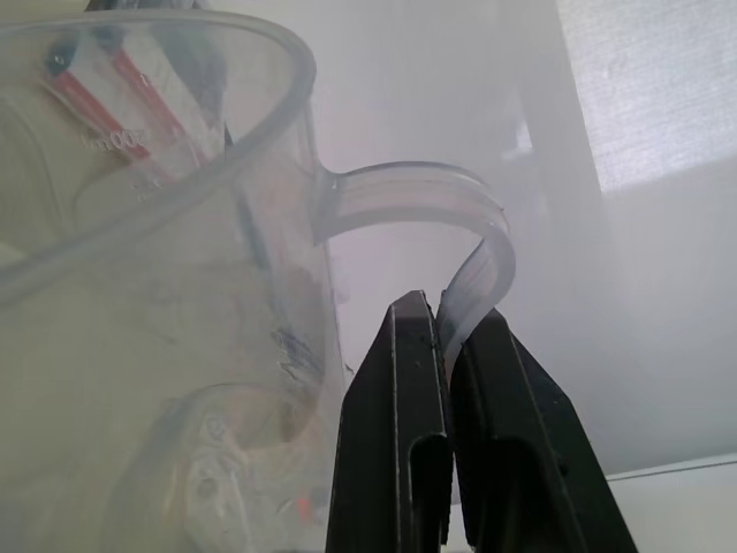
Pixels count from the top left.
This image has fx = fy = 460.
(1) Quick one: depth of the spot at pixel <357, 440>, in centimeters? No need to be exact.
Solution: Approximately 6 cm.
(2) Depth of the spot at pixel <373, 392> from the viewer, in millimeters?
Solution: Approximately 68 mm.
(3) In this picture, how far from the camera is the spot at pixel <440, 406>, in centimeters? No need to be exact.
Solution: Approximately 6 cm.
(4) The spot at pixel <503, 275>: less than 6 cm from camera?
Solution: No.
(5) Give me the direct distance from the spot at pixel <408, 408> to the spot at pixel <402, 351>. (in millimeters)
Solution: Approximately 11 mm.
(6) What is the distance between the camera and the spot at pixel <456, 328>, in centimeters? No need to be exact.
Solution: Approximately 8 cm.
